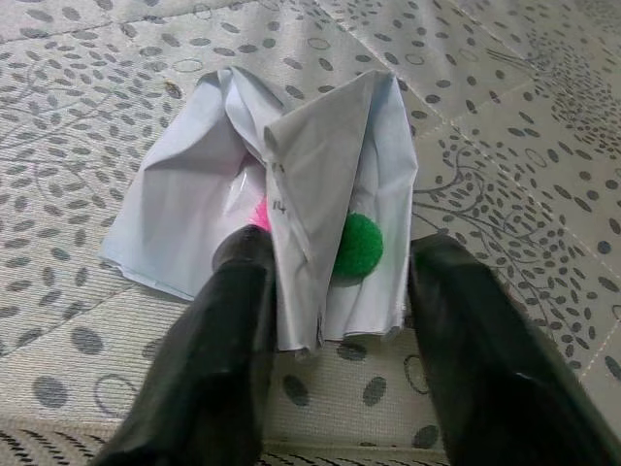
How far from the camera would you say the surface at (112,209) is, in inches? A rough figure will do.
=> ~4 in
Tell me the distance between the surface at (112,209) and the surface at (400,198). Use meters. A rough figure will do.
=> ~0.08 m
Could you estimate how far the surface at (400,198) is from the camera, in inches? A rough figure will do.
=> ~4 in
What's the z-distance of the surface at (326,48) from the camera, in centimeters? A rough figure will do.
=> ~18 cm
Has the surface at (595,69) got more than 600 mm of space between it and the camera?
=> no
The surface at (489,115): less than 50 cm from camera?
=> yes
